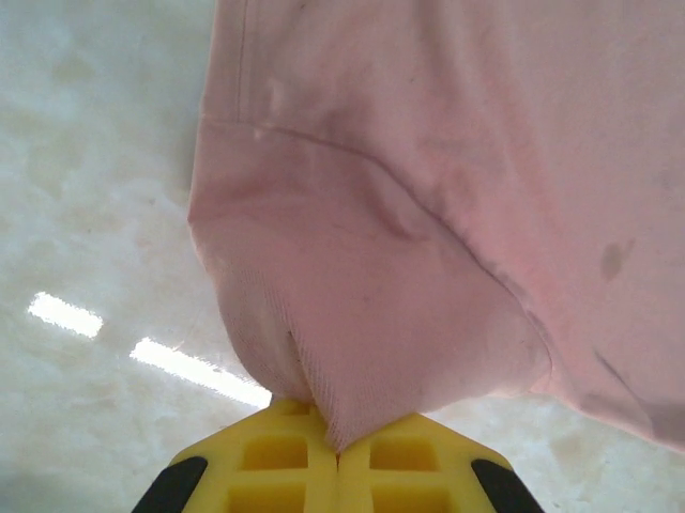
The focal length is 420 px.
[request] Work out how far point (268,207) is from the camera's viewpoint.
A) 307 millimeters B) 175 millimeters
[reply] B
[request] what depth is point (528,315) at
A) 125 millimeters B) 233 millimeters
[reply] B
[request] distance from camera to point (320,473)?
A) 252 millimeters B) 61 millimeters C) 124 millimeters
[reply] B
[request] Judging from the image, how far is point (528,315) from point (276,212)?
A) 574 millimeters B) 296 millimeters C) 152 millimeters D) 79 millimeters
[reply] C
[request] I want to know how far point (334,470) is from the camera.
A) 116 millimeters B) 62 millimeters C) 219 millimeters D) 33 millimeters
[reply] B
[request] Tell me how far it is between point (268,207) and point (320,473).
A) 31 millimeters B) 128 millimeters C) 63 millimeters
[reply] B
